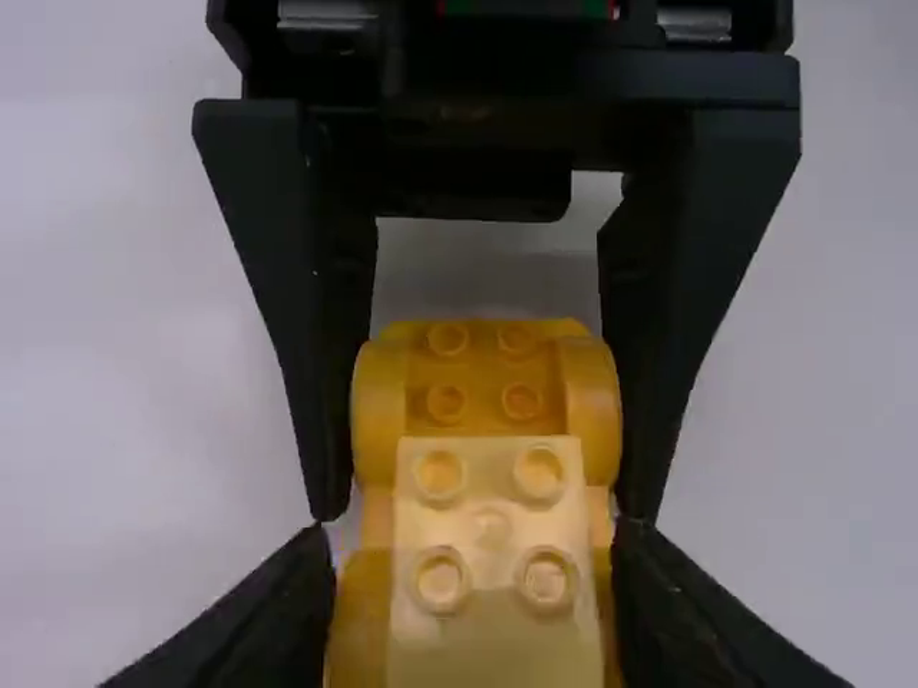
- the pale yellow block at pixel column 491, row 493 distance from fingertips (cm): 1.0
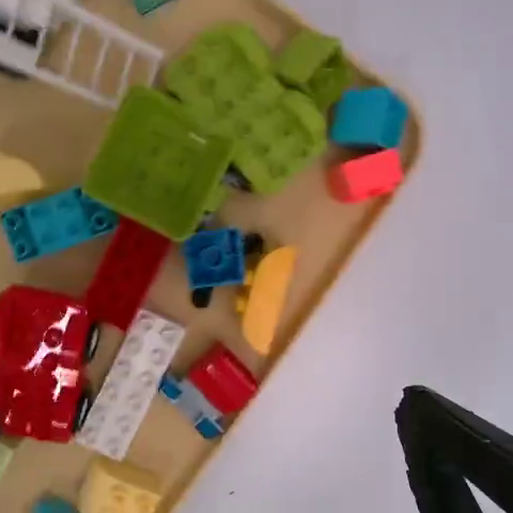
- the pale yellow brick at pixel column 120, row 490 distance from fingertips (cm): 20.5
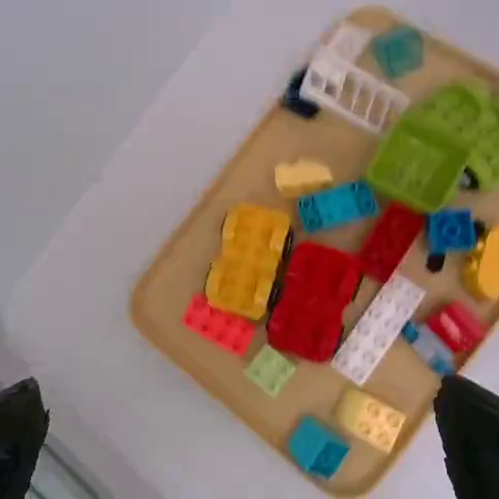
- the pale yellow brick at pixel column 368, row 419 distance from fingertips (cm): 27.5
